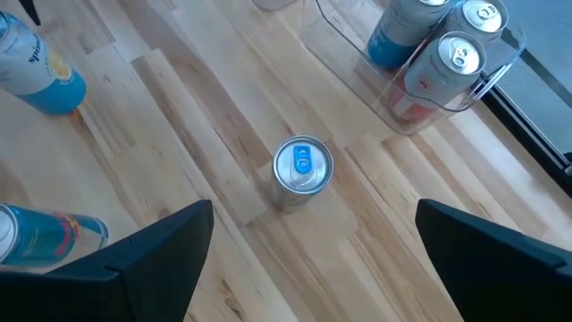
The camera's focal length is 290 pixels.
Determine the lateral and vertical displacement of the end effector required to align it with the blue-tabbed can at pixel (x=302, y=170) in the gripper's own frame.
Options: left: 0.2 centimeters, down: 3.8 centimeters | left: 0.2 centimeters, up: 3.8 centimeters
left: 0.2 centimeters, down: 3.8 centimeters
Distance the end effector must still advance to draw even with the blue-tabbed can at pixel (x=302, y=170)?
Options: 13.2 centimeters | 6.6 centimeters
13.2 centimeters
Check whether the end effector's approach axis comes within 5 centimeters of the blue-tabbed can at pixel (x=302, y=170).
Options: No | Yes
Yes
